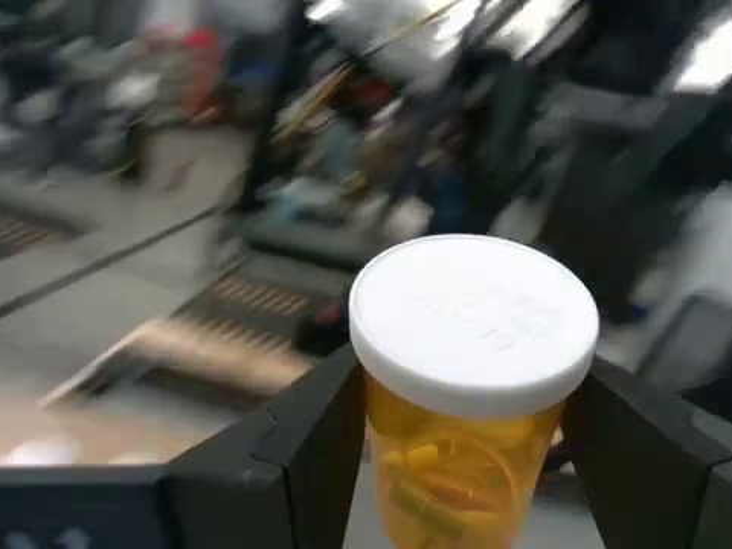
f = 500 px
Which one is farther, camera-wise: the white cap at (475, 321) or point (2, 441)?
Point (2, 441) is more distant.
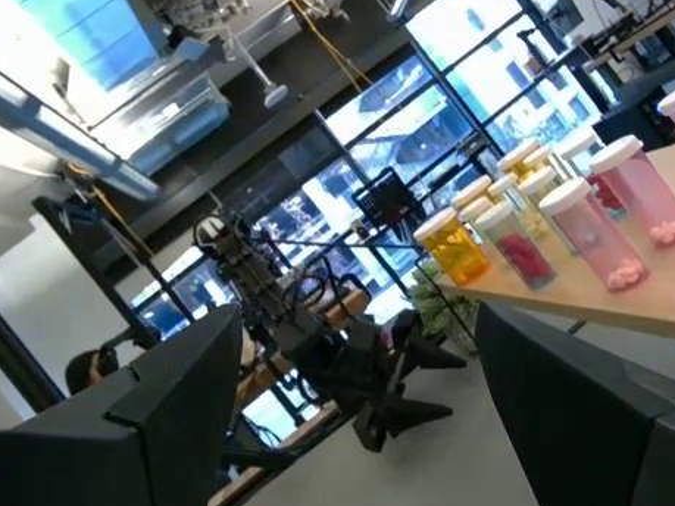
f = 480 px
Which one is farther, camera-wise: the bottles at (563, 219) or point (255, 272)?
Point (255, 272) is more distant.
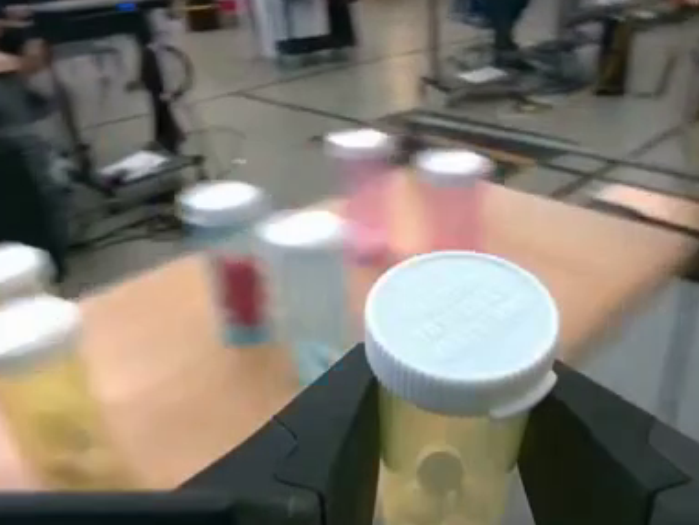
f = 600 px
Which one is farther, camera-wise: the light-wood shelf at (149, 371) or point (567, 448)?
The light-wood shelf at (149, 371) is more distant.
